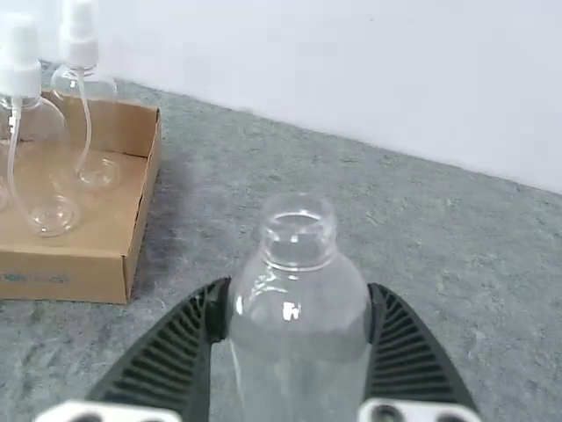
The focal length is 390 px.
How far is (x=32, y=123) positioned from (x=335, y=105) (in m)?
0.307

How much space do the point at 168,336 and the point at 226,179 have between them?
28.8 centimetres

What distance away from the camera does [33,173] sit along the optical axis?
0.321m

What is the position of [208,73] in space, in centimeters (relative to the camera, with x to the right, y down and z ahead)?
(-8.9, -15.3, 43.7)

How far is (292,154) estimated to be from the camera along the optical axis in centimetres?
43.1

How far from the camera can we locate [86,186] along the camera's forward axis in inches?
12.78

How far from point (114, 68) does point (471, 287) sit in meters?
0.433

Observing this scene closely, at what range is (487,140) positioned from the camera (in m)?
0.473

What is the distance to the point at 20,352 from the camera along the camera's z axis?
9.10 inches

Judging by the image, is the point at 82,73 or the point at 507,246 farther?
the point at 507,246

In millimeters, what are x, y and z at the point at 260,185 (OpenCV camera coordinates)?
(-28, -25, 384)

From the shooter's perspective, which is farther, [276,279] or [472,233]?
[472,233]

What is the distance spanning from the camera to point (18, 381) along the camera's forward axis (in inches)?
8.70

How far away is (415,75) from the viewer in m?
0.423

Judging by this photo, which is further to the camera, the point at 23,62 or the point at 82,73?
the point at 82,73

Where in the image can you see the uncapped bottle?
(299, 236)

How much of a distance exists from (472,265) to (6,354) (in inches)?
14.86

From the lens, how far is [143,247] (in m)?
0.303
